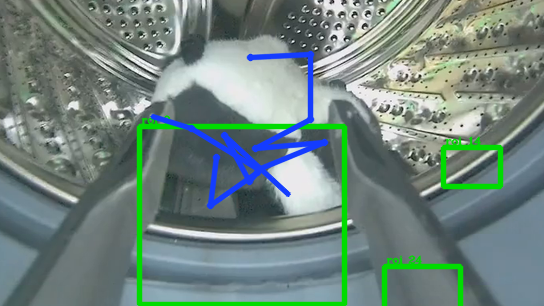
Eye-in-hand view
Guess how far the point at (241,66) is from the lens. 319 millimeters
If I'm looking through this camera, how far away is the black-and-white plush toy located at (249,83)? 319 millimeters
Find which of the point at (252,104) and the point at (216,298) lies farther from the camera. the point at (252,104)
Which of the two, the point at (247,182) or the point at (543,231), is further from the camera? the point at (247,182)
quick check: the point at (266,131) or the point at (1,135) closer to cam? the point at (1,135)
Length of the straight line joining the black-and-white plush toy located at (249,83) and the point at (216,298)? 165 millimeters
